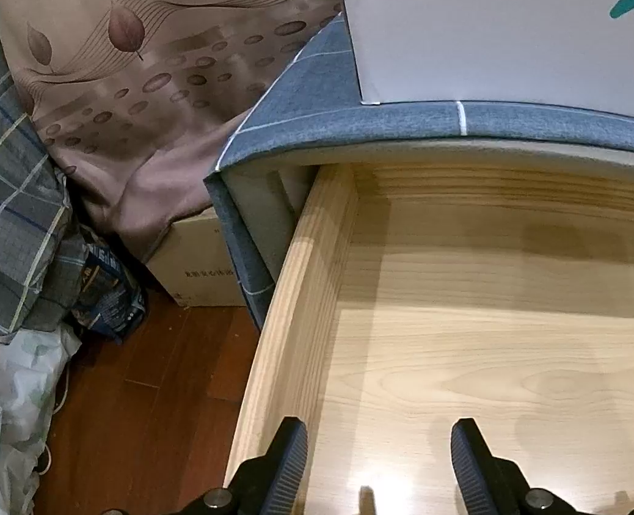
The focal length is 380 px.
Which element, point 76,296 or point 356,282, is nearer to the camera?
point 356,282

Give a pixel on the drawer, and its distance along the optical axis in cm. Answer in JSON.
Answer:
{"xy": [298, 295], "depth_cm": 20.2}

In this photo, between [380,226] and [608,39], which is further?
[380,226]

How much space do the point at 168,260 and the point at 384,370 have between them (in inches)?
19.97

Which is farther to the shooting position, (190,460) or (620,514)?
(190,460)

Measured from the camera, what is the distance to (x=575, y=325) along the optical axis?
21.5 cm

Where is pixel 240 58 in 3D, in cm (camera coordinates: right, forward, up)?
(-11.9, 48.5, 29.1)

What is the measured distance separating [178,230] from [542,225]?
0.492m

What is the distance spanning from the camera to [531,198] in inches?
11.40

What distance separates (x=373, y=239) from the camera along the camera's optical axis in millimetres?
305

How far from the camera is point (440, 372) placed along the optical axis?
0.220m

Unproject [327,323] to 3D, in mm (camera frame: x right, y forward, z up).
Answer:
(7, 251, -44)

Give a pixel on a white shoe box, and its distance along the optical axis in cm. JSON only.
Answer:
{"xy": [506, 26], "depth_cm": 14.3}

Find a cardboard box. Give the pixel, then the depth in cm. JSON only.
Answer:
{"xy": [201, 264], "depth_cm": 62.7}

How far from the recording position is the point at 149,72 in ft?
1.660

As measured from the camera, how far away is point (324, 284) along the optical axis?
0.246 m

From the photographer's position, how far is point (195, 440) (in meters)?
0.580

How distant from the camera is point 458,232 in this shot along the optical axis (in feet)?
0.954

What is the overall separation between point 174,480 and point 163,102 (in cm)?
63.3

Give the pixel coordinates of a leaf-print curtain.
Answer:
(140, 26)

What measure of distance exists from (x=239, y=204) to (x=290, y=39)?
37.1 cm
